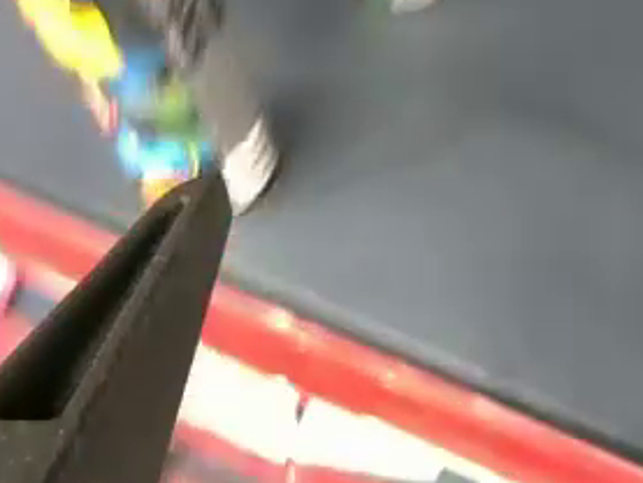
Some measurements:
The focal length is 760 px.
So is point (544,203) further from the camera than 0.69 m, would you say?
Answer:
Nope.
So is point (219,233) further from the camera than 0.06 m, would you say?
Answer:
Yep.
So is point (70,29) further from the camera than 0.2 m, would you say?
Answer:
Yep.
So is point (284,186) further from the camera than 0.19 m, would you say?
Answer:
Yep.
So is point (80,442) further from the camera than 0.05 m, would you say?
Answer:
Yep.
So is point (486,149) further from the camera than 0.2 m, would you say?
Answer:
Yep.
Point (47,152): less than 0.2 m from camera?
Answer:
Nope.
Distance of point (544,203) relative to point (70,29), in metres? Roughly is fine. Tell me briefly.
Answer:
About 0.22 m.
